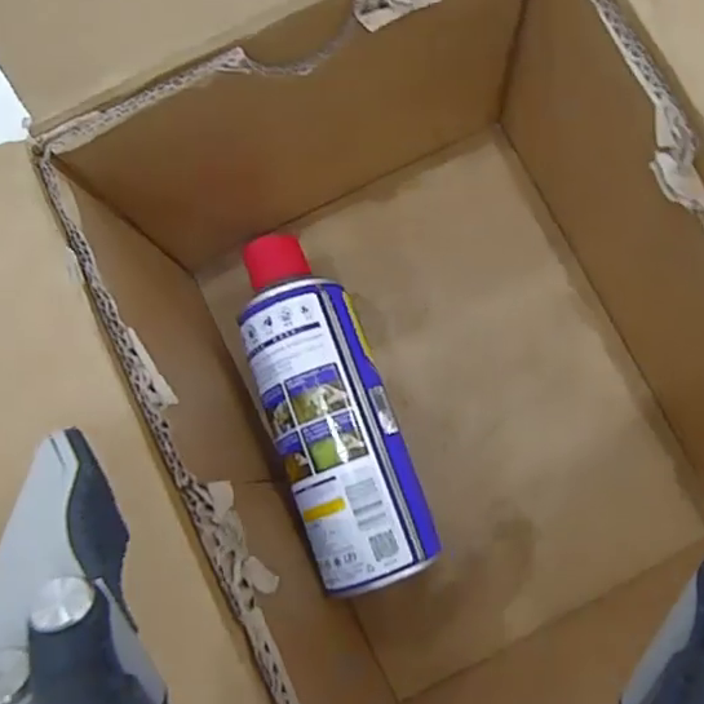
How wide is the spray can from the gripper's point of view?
Roughly 6.1 cm.
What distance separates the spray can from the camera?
Looks like 30.4 cm.
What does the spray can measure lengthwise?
That's around 19.2 cm.
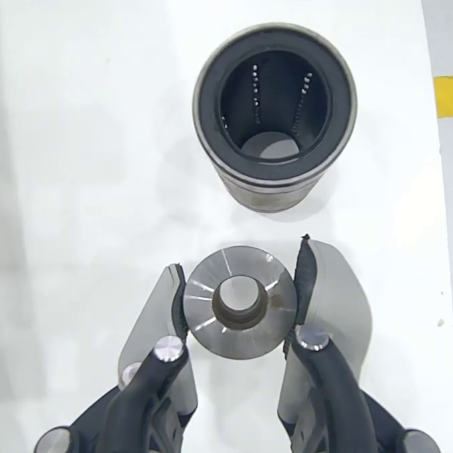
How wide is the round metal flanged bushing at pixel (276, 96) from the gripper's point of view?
Roughly 5.0 cm.
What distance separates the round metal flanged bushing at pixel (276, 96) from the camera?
Looks like 12.7 cm.
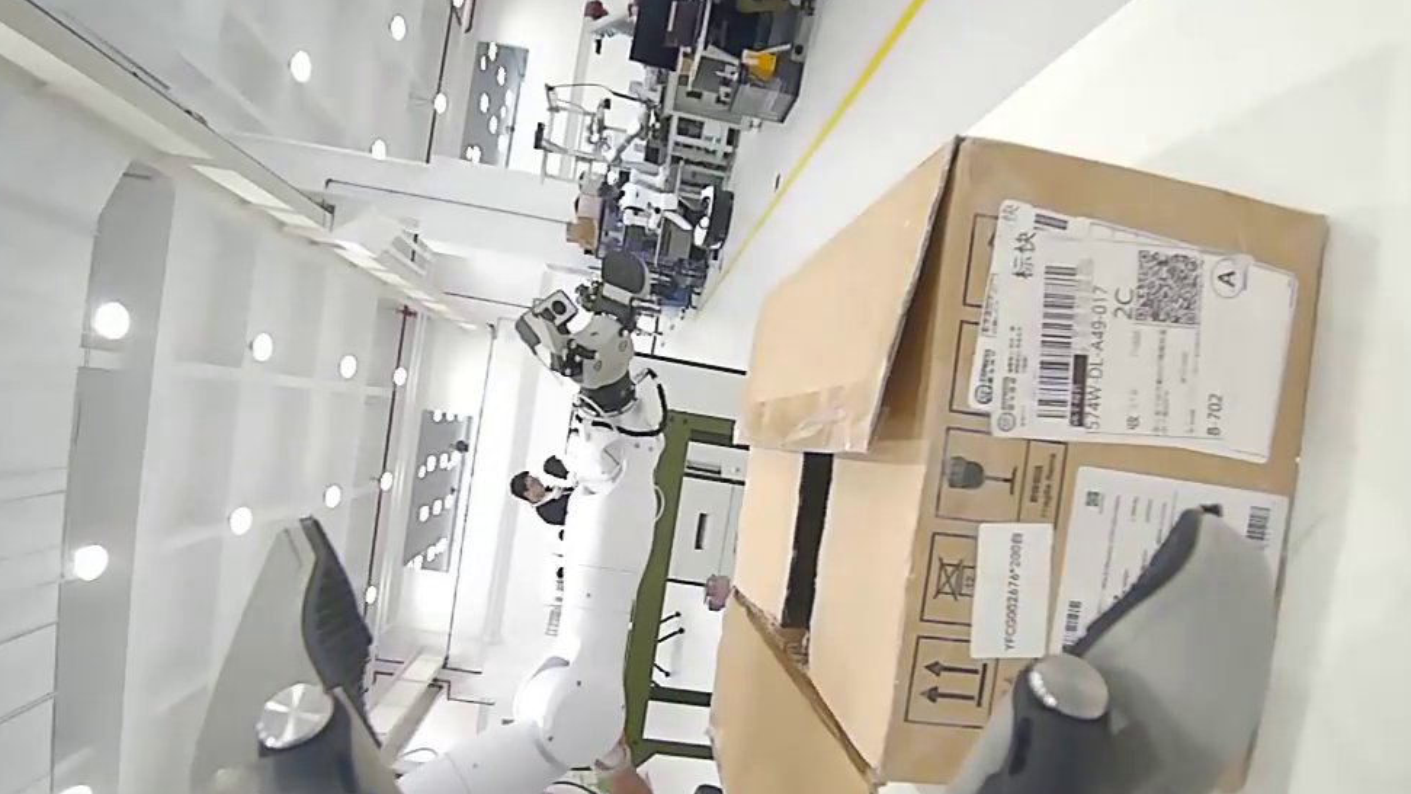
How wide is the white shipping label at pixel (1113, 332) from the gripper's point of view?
Roughly 7.8 cm.
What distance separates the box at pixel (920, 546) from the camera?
Looks like 25.0 cm.
